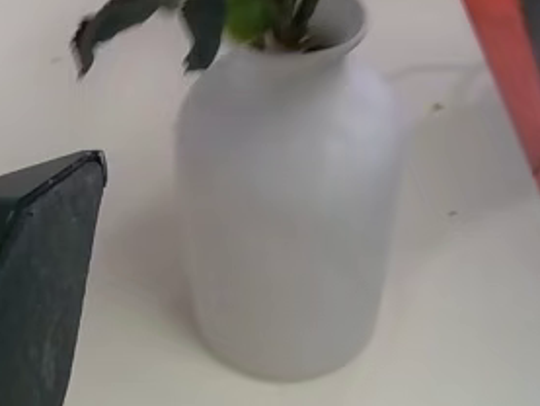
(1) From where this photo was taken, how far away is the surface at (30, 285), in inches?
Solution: About 3.0 in
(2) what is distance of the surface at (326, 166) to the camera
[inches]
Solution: About 8.7 in
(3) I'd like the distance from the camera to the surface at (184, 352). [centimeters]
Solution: About 27.8 cm
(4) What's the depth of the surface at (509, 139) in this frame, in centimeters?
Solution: About 36.6 cm
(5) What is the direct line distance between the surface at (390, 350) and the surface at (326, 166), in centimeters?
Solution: About 8.9 cm
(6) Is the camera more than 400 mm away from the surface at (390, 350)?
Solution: Nope
